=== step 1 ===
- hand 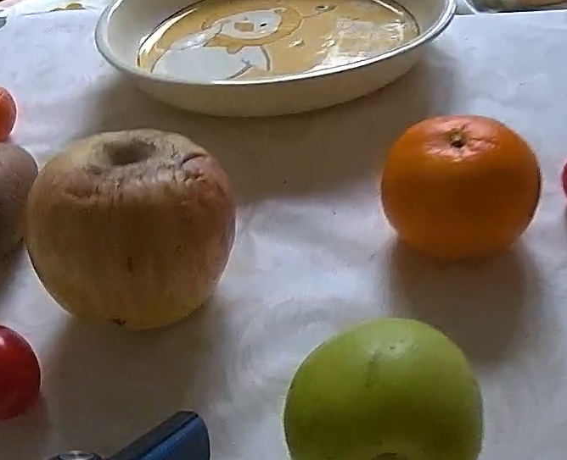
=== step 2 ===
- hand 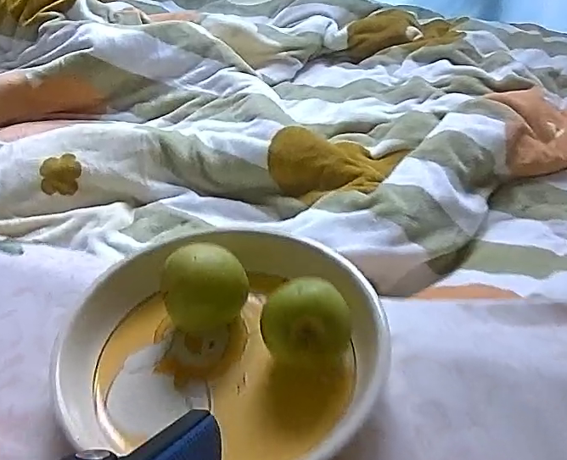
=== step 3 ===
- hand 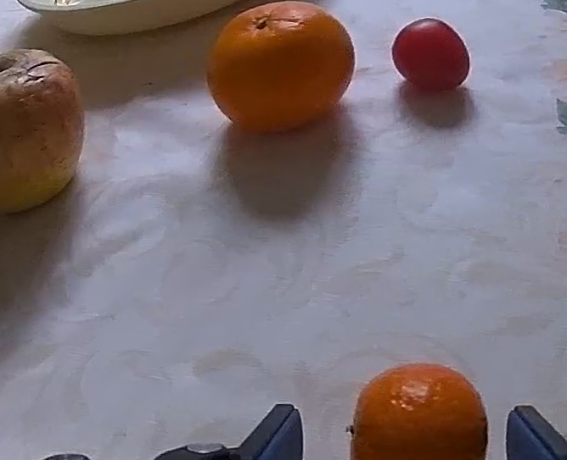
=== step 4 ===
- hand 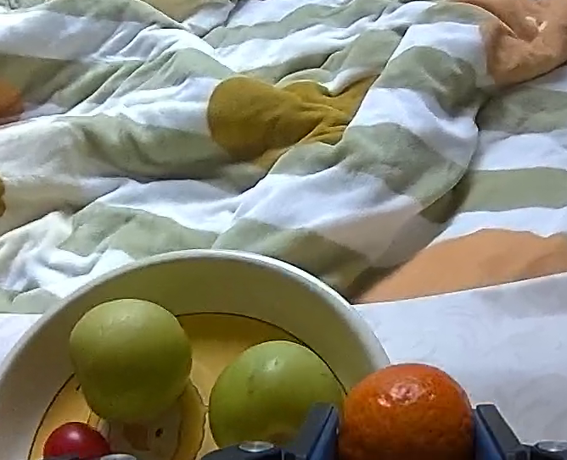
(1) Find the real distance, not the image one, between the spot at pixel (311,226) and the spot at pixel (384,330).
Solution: About 21.0 cm.
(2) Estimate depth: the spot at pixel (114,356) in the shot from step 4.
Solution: It's roughly 25.1 cm from the lens.
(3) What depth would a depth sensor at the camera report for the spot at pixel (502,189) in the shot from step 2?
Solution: Roughly 79.7 cm.
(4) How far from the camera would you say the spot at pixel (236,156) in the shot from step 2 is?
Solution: The spot at pixel (236,156) in the shot from step 2 sits about 81.7 cm away.
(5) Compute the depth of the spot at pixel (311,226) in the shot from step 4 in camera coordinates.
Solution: It's 50.4 cm away.
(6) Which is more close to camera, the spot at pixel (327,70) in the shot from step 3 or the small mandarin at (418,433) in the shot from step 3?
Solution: The small mandarin at (418,433) in the shot from step 3 is closest.
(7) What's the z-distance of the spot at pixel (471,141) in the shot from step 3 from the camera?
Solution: The camera is 23.4 cm from the spot at pixel (471,141) in the shot from step 3.
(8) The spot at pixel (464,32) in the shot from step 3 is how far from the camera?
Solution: Maybe 28.2 cm.
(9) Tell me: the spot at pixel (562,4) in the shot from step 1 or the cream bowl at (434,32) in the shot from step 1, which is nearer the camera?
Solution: The cream bowl at (434,32) in the shot from step 1 is nearer the lens.
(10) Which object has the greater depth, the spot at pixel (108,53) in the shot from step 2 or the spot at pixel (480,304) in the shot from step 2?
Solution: My answer is the spot at pixel (108,53) in the shot from step 2.
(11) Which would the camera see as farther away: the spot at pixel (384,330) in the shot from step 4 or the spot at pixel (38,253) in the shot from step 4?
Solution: I think the spot at pixel (38,253) in the shot from step 4.
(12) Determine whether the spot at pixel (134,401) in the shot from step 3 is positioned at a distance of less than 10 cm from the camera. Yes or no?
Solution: No
